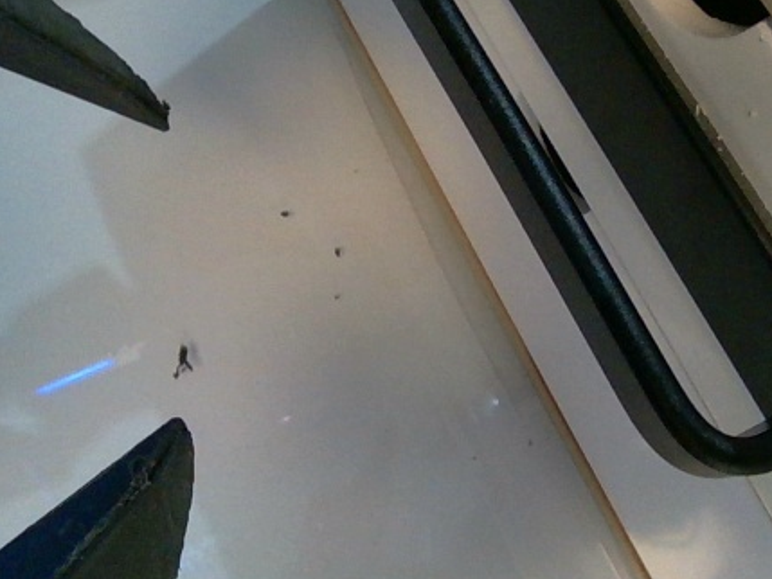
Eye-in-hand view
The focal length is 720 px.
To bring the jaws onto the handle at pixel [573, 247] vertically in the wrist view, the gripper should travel 0.9 cm up.
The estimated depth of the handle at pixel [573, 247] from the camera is 13.4 cm.
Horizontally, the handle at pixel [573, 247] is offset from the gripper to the right.
